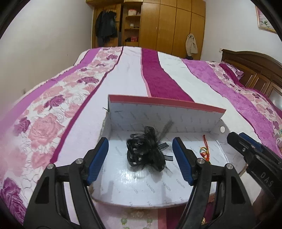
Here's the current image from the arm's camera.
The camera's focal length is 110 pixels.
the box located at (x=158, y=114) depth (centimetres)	21
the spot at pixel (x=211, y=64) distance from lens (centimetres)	109
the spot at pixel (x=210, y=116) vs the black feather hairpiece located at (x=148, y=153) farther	spot at pixel (x=210, y=116)
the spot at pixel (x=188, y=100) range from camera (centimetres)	39
